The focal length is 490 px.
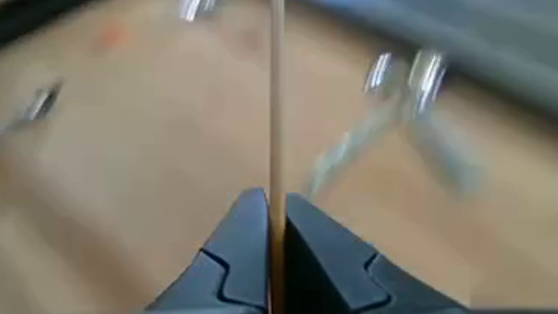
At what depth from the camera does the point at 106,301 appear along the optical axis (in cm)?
34.1

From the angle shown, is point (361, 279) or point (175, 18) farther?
point (175, 18)

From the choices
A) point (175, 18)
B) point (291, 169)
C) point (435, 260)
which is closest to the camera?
point (435, 260)

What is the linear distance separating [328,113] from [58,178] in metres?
0.24

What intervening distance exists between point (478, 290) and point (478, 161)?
0.11 metres

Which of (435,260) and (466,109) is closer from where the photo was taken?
(435,260)

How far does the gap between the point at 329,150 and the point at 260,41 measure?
16.7cm

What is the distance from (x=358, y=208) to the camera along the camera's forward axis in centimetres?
38.5

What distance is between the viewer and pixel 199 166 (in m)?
0.42

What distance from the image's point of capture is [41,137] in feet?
1.46

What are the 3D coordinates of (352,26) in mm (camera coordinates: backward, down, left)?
(-533, -141, -78)

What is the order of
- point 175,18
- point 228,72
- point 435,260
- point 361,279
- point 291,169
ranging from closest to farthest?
point 361,279
point 435,260
point 291,169
point 228,72
point 175,18

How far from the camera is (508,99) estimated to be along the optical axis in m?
0.45

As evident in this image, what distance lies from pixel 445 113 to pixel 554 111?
8.6 centimetres

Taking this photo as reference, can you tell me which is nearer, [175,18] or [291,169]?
[291,169]

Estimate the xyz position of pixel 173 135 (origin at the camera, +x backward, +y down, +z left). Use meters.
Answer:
(-0.440, -0.019, 0.096)

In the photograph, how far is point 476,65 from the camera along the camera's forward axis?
18.35 inches

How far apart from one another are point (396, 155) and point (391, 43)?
14.6 cm

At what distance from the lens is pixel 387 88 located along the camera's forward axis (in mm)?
470

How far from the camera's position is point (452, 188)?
0.40 m

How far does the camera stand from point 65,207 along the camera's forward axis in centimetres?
39.3

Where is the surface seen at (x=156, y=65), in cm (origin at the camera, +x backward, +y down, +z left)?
(-50.3, -9.5, 12.8)
